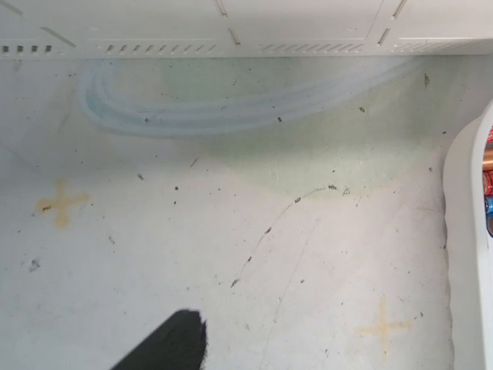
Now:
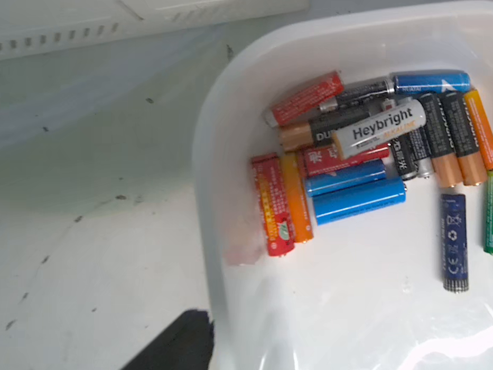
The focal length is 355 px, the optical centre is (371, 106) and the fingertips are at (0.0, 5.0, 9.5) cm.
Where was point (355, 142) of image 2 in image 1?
out of view
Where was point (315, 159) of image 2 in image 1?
out of view
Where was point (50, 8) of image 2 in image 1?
[341, 27]
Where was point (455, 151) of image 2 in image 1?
out of view
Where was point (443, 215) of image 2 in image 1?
out of view
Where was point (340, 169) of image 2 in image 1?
out of view
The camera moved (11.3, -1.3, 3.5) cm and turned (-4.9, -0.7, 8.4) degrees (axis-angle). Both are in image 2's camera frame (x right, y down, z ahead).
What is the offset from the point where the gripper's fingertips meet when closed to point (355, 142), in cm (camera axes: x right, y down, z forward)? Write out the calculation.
In image 1: out of view, so can't triangulate
Depth by eye: about 17.4 cm
Right of the camera: about -0.8 cm
Down from the camera: about 1.6 cm
From the fingertips = (right, down, depth) - fingertips = (-0.8, 1.6, 17.4) - (0.0, 5.0, 9.5) = (-0.8, -3.4, 7.9) cm
Would the fingertips close on that exact spot? no
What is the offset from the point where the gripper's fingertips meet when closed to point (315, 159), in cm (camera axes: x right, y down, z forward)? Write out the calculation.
In image 1: out of view, so can't triangulate
Depth by eye: about 18.3 cm
Right of the camera: about -2.9 cm
Down from the camera: about 2.5 cm
From the fingertips = (right, down, depth) - fingertips = (-2.9, 2.5, 18.3) - (0.0, 5.0, 9.5) = (-2.9, -2.5, 8.8) cm
Would the fingertips close on that exact spot? no
